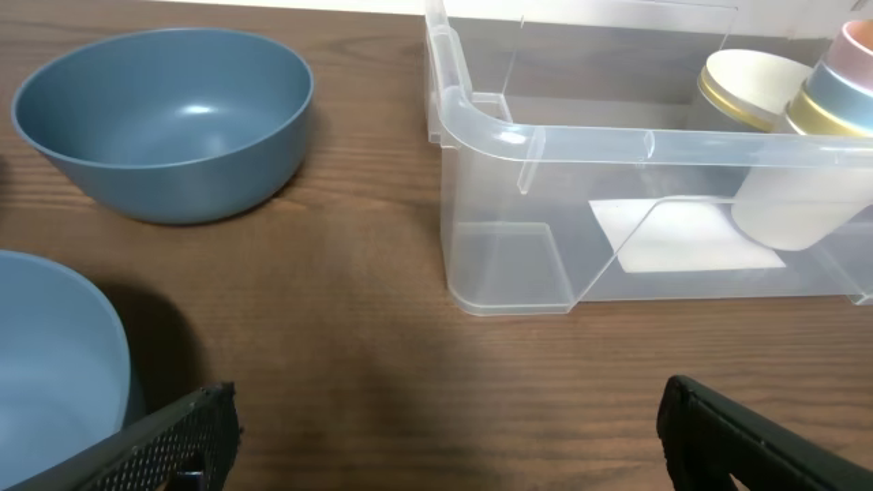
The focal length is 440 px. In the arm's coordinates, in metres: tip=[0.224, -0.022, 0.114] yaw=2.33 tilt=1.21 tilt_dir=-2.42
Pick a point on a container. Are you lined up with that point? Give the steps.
Container: pixel (589, 191)
Spot straight below the gripper: below the image
Gap right in the image ≈ 0.065 m
Gap up in the image ≈ 0.100 m
Image right, in the arm's axes = (cos(yaw), sin(yaw)) = (cos(2.33), sin(2.33)) = (-0.688, 0.725)
Image up, in the arm's axes = (-sin(yaw), cos(yaw)) = (-0.725, -0.688)
Move = gap right * image right + gap up * image up = 0.065 * (-0.688, 0.725) + 0.100 * (-0.725, -0.688) = (-0.117, -0.022) m
Goal = tip + move = (0.224, -0.022) + (-0.117, -0.022) = (0.107, -0.044) m
Distance to move = sqrt((-0.117)^2 + (-0.022)^2) = 0.119 m
Lined up (within 0.02 m)? 0.119 >= 0.02, so no
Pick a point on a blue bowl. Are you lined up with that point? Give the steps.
Blue bowl: pixel (165, 113)
Spot straight below the gripper: below the image
Gap right in the image ≈ -0.204 m
Gap up in the image ≈ 0.268 m
Image right, in the arm's axes = (cos(yaw), sin(yaw)) = (cos(2.33), sin(2.33)) = (-0.688, 0.725)
Image up, in the arm's axes = (-sin(yaw), cos(yaw)) = (-0.725, -0.688)
Move = gap right * image right + gap up * image up = -0.204 * (-0.688, 0.725) + 0.268 * (-0.725, -0.688) = (-0.054, -0.332) m
Goal = tip + move = (0.224, -0.022) + (-0.054, -0.332) = (0.170, -0.354) m
Distance to move = sqrt((-0.054)^2 + (-0.332)^2) = 0.336 m
Lined up (within 0.02 m)? 0.336 >= 0.02, so no
